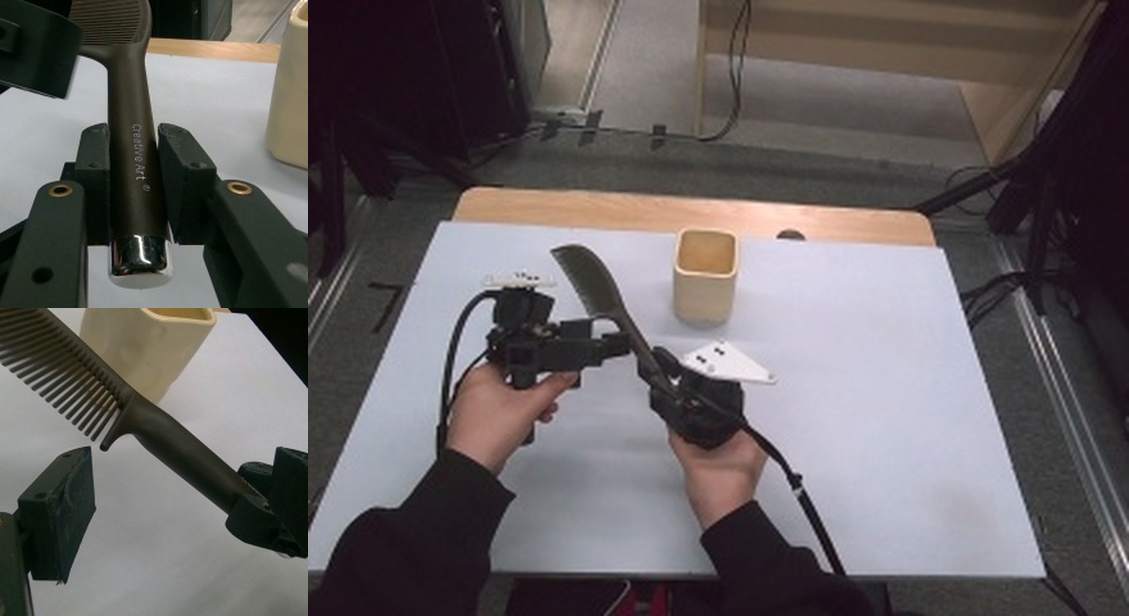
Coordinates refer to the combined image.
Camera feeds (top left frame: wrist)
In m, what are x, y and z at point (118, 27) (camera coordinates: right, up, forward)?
(-0.019, 0.067, 0.147)

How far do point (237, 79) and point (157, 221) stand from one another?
29.7 cm

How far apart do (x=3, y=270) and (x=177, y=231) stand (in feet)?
0.148

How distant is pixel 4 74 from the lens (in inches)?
2.82

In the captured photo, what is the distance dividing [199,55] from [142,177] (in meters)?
0.404

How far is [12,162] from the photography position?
0.280 m

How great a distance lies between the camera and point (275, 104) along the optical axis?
20.8 centimetres

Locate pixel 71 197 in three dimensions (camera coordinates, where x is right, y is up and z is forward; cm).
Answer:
(-2.0, -1.0, 6.4)

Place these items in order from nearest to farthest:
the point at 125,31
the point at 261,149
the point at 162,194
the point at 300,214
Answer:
1. the point at 162,194
2. the point at 125,31
3. the point at 300,214
4. the point at 261,149

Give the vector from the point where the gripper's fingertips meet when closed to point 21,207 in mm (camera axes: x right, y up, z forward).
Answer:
(-110, -39, 120)

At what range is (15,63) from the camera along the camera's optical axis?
71mm

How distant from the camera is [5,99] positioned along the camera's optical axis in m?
0.394

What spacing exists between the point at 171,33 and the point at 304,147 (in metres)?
1.325

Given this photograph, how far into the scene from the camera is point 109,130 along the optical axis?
0.094 metres

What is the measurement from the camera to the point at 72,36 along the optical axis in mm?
77

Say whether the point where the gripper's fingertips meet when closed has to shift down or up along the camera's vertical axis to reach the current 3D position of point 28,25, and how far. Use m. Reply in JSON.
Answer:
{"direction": "up", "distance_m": 0.043}

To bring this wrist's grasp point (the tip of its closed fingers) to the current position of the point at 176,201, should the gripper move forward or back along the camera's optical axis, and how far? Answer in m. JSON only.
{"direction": "back", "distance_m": 0.035}

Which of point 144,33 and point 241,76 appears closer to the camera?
point 144,33

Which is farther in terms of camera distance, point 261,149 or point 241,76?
point 241,76

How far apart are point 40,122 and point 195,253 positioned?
24.3 centimetres

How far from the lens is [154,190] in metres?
0.084

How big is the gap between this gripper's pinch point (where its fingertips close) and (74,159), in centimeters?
17.3

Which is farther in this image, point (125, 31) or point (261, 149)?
point (261, 149)

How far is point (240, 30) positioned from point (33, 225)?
2.103m

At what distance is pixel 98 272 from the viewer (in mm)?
183

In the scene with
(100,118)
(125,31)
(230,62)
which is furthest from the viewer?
(230,62)

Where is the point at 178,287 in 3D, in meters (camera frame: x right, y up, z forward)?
(0.015, -0.081, 0.172)
